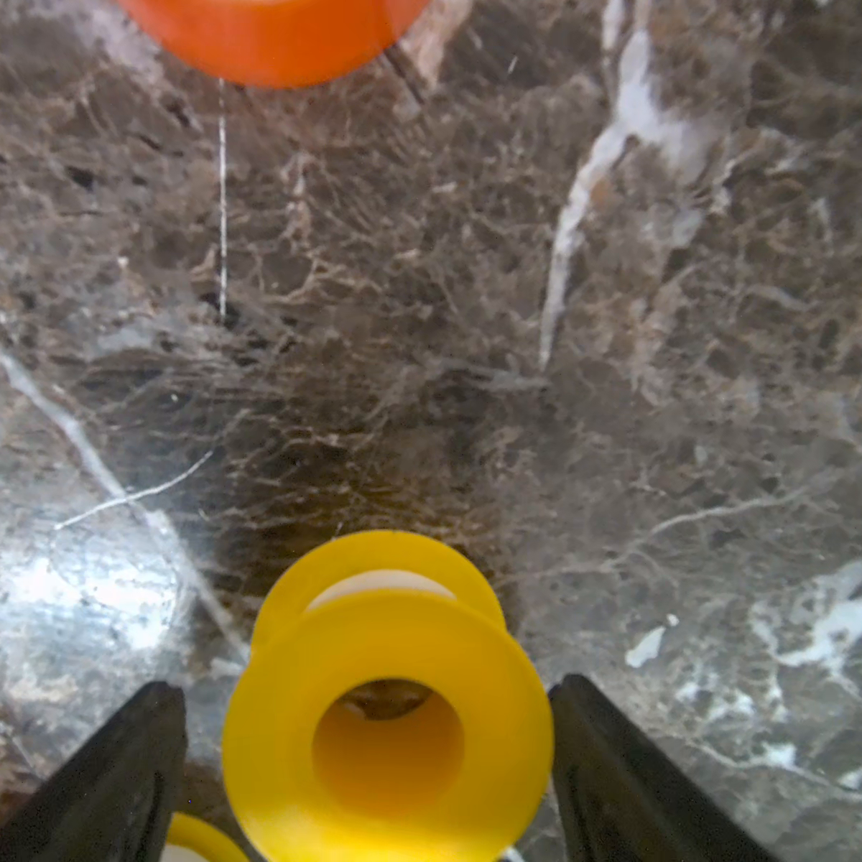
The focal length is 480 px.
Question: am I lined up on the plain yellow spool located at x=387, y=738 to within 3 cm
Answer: yes

